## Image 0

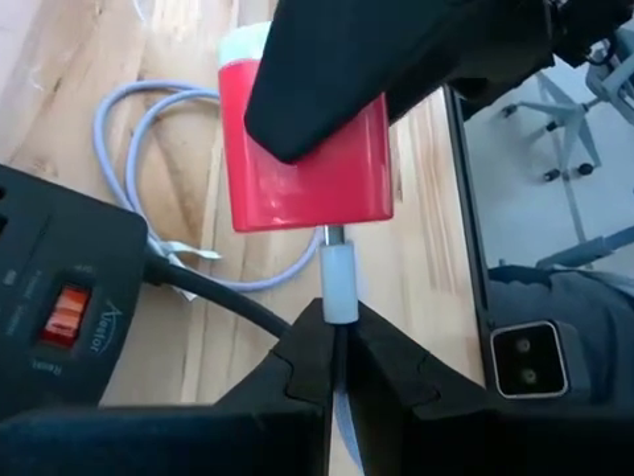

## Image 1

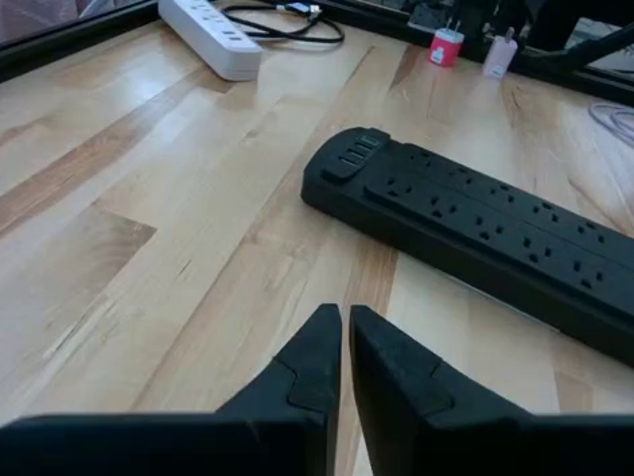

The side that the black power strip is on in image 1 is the right.
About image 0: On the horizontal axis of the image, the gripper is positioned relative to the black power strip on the right.
